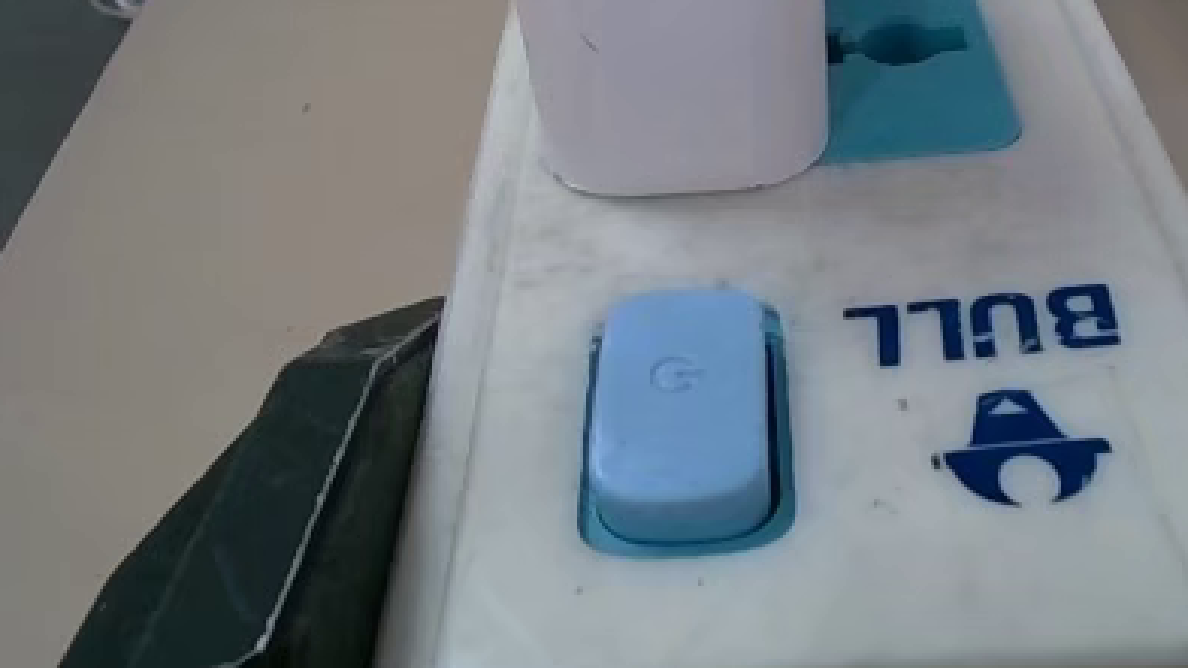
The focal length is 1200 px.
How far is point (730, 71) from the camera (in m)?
0.086
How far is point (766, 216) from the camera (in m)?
0.090
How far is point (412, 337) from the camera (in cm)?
8.4
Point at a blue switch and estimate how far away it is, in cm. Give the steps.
Location: (675, 436)
Edges: (590, 418), (769, 418)
Size in pixels = 769 − 590 = 179 px
Real size ≈ 1.1 cm
Depth = focal length × real size ÷ size in pixels = 1200 × 1.1 ÷ 179 = 7.4 cm
